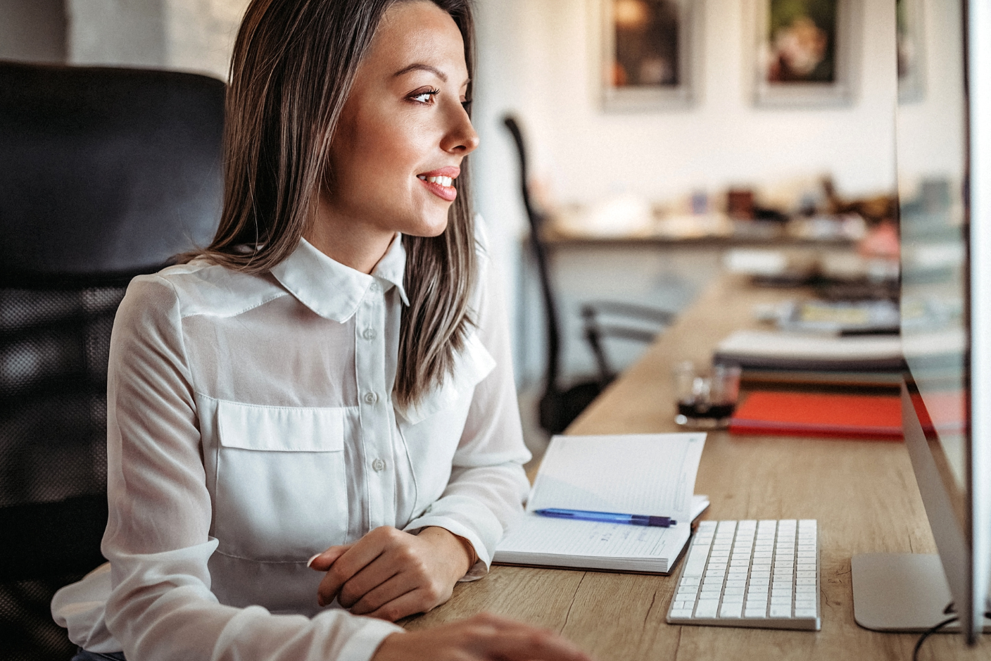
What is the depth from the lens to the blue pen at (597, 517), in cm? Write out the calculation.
Opposite edges: (535, 511), (675, 523)
Actual size across the line of sight: about 14.2 cm
Apparent size = sqrt((675 - 535)^2 + (523 - 511)^2) = 141 px
Focal length: about 970 px
Depth = focal length * actual size / apparent size = 970 * 14.2 / 141 = 97.7 cm
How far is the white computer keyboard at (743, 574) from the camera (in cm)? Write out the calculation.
Opposite edges: (679, 575), (818, 574)
Actual size across the line of sight: about 11.9 cm
Apparent size = sqrt((818 - 679)^2 + (575 - 574)^2) = 139 px
Depth = focal length * actual size / apparent size = 970 * 11.9 / 139 = 83.0 cm
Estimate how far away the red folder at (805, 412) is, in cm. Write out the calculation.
Opposite edges: (734, 411), (901, 418)
Actual size across the line of sight: about 24.3 cm
Apparent size = sqrt((901 - 734)^2 + (418 - 411)^2) = 167 px
Depth = focal length * actual size / apparent size = 970 * 24.3 / 167 = 141.1 cm
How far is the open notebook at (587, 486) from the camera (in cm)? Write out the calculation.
Opposite edges: (493, 560), (705, 434)
Actual size across the line of sight: about 25.6 cm
Apparent size = sqrt((705 - 493)^2 + (560 - 434)^2) = 247 px
Depth = focal length * actual size / apparent size = 970 * 25.6 / 247 = 100.5 cm
